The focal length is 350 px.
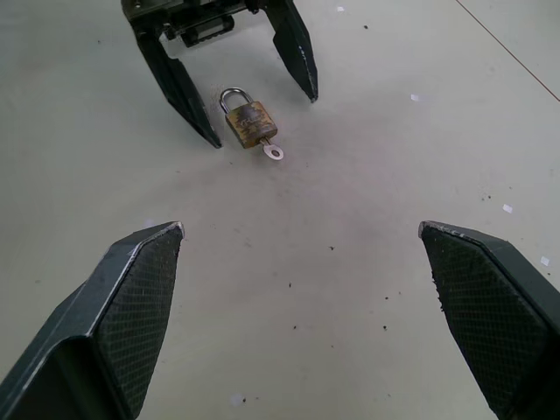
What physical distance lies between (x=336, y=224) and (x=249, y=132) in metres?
0.075

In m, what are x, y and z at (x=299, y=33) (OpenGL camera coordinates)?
(0.014, 0.112, -0.216)

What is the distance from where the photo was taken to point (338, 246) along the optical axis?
0.192 metres

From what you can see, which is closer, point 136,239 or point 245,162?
point 136,239

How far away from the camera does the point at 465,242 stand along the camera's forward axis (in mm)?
79

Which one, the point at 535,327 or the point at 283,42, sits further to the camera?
the point at 283,42

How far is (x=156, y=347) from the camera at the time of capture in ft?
0.264

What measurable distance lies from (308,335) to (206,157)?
0.405 ft

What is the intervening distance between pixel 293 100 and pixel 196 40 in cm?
7.3

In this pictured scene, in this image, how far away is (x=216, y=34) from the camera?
21.2 cm

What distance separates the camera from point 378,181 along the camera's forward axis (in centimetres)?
21.5

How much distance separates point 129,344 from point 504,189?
0.240 metres

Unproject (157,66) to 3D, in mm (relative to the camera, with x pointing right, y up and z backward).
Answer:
(-69, 82, -195)

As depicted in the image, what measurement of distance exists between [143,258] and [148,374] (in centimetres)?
2.6

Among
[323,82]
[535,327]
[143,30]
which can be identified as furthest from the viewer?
[323,82]

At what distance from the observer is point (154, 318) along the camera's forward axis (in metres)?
0.079

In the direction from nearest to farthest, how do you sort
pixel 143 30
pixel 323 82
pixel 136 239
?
pixel 136 239 → pixel 143 30 → pixel 323 82

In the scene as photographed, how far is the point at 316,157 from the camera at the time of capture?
220 mm

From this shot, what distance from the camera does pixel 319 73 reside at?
0.248 meters

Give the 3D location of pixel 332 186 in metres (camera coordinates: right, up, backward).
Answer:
(0.035, 0.014, -0.212)

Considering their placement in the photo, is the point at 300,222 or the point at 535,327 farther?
the point at 300,222

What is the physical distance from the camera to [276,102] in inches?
9.28
